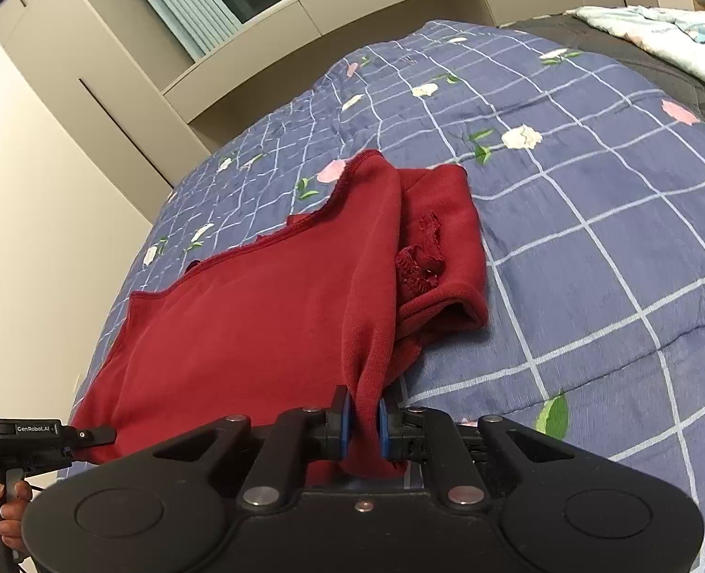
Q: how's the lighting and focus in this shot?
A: indoor light, fairly clear focus
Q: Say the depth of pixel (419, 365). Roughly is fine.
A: 18 cm
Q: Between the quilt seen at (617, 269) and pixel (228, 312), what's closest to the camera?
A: The quilt seen at (617, 269)
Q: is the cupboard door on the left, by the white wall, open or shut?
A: shut
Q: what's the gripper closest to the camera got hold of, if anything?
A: it's pinching the edge of a piece of red fabric that looks like a garment.
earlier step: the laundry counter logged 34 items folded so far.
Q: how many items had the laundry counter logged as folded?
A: it had logged 34 items folded.
